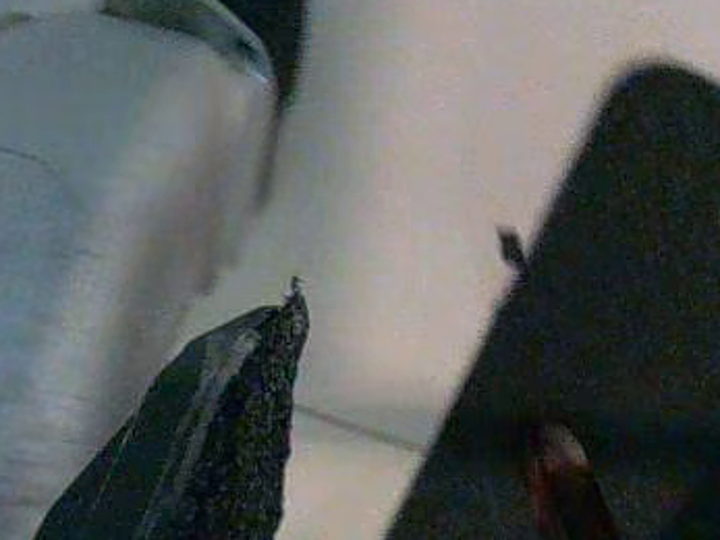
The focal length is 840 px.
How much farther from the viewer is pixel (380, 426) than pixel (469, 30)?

97 mm

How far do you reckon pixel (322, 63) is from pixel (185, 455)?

534 mm

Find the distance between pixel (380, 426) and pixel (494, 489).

143 mm

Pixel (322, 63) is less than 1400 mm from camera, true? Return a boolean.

True

